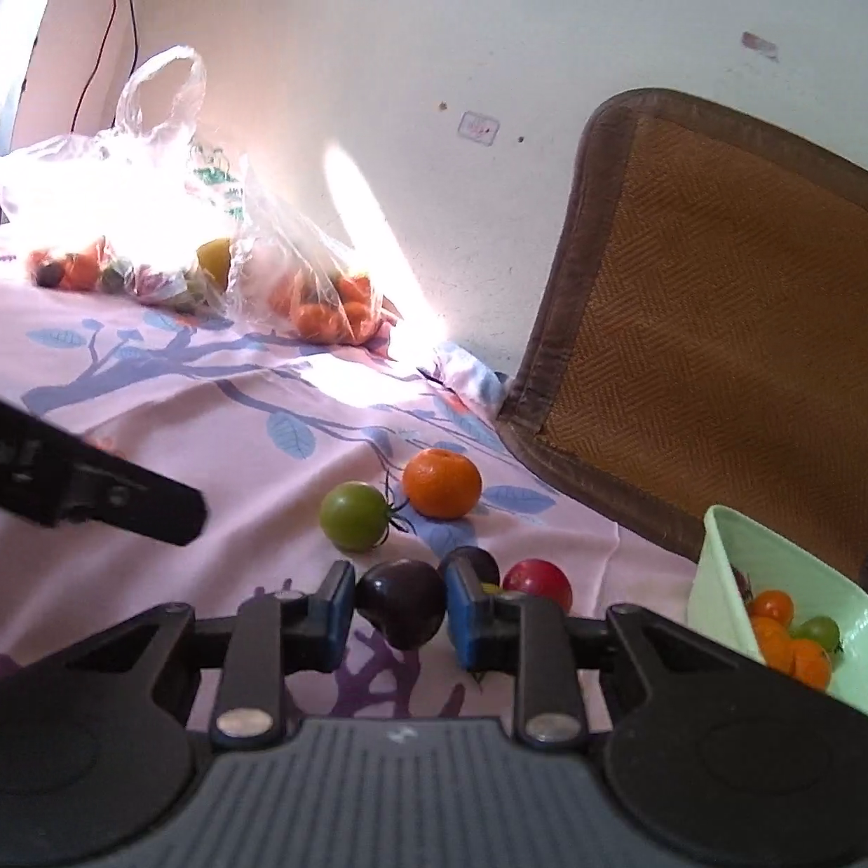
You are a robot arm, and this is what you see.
How wide does the hand have to open to take the green tomato @ 353,510 in metres? A rough figure will do.

0.03

What's the range from the camera to the green tomato @ 353,510 in metres? A rough figure will do.

0.20

